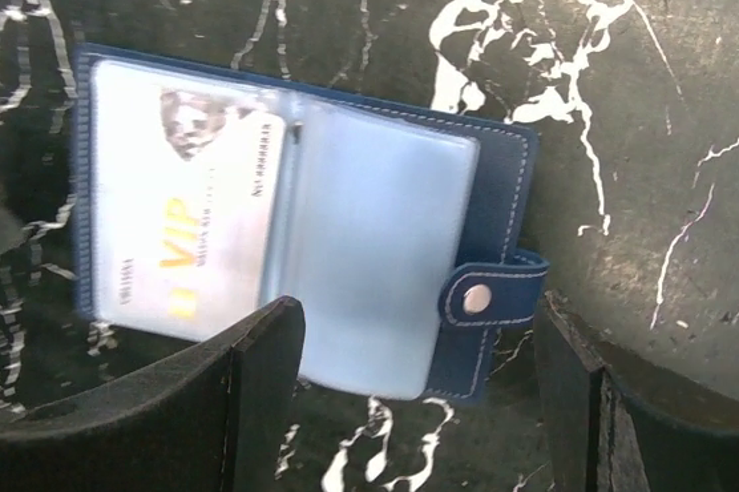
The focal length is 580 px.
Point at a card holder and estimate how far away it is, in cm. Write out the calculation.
Location: (391, 224)
Edge pixels: (74, 189), (542, 279)
Size in the image = √((542 − 74)² + (279 − 189)²) = 477 px
Actual size ≈ 16.4 cm
Distance = focal length × actual size / size in the image = 580 × 16.4 / 477 = 19.9 cm
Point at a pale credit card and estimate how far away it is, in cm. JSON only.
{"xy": [188, 133], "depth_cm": 19.1}
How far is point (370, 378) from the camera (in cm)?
20.0
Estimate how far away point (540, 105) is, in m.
0.19
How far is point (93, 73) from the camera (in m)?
0.19
